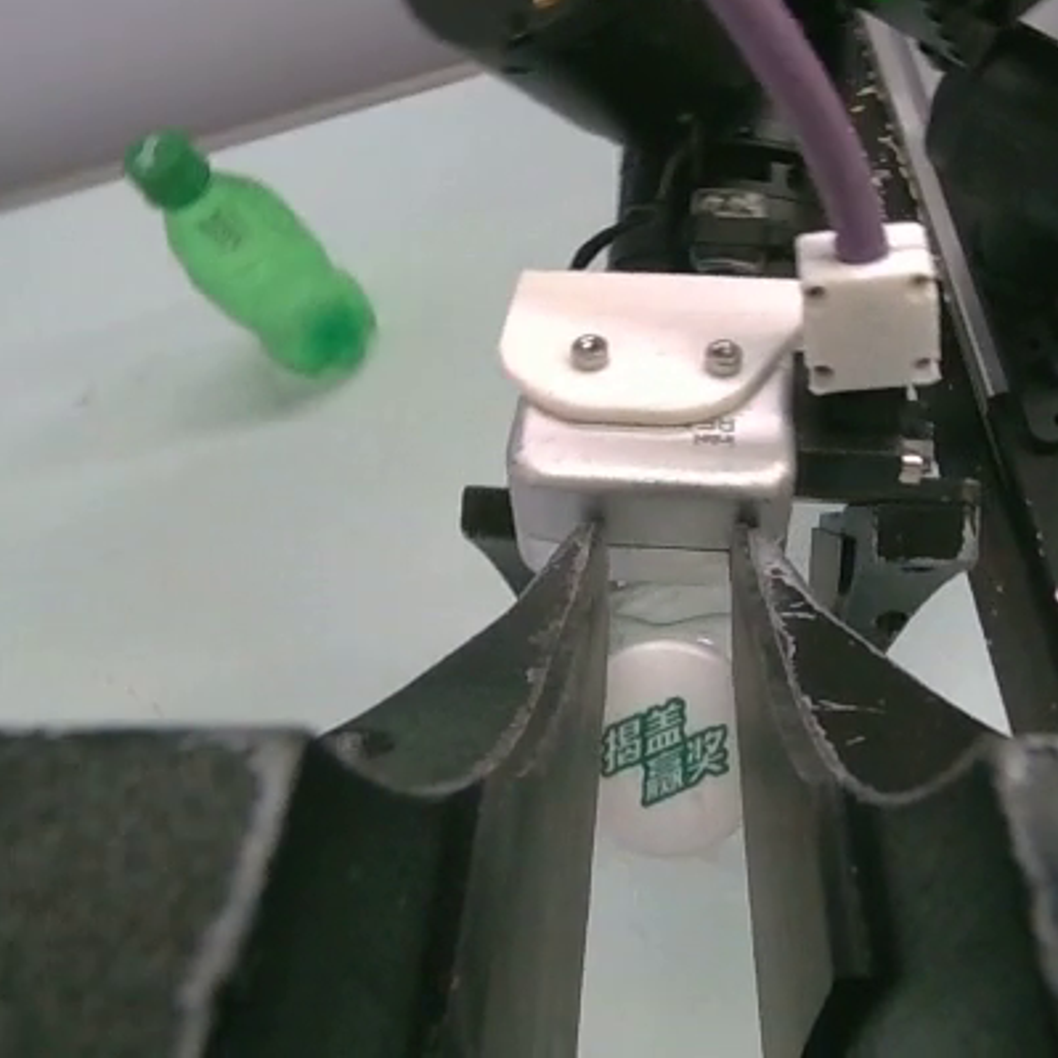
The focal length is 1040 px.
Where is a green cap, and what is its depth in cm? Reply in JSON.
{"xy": [165, 168], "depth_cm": 44.4}
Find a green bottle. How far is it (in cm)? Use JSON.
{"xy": [255, 261], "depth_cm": 49.8}
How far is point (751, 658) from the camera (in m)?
0.10
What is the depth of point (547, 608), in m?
0.11
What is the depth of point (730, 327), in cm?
15.8
